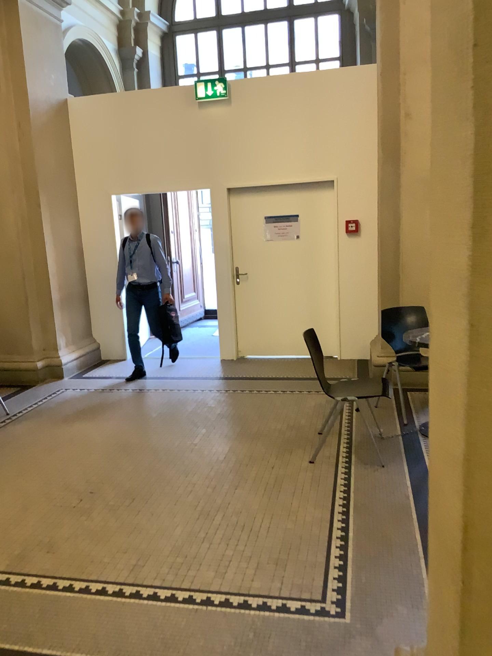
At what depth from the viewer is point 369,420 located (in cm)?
384

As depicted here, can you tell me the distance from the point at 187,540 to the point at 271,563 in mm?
470

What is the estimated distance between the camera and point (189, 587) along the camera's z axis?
237cm

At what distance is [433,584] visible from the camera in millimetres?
1294

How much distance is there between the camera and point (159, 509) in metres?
3.05

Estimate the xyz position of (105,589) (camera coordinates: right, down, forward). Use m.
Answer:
(-0.61, 1.17, 2.39)

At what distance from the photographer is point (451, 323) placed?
1.06 m

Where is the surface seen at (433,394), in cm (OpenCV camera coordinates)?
(42, 16, 121)

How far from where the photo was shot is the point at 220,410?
4656mm

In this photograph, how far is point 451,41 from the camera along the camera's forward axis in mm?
995

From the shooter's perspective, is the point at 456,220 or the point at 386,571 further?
the point at 386,571

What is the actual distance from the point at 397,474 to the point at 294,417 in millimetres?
1216

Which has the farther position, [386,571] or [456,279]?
[386,571]

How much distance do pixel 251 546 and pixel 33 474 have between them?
1698 mm

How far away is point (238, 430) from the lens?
4.18 meters

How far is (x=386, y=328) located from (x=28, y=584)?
109 inches

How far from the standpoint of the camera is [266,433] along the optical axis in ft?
13.4

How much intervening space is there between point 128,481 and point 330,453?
4.36ft

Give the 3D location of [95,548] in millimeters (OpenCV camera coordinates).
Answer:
(-744, 1129, 2711)

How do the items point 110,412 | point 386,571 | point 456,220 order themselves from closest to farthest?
point 456,220 < point 386,571 < point 110,412

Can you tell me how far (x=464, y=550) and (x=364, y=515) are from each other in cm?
197

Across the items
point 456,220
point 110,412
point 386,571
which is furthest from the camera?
point 110,412
